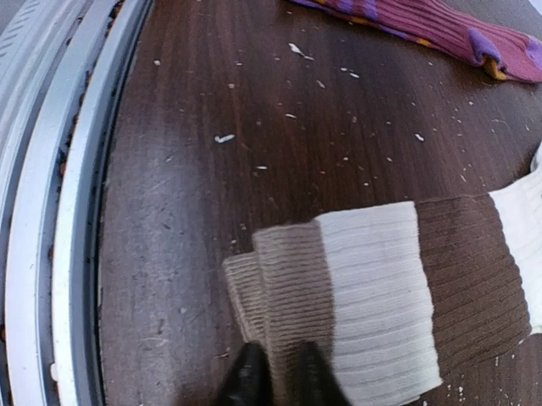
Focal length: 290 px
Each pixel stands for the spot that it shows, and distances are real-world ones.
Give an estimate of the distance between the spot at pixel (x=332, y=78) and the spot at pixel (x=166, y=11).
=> 119 millimeters
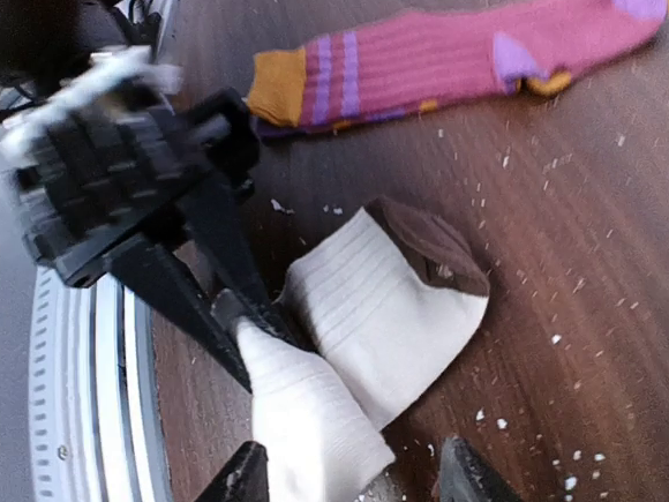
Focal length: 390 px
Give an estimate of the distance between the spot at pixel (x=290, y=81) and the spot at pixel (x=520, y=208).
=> 164 millimeters
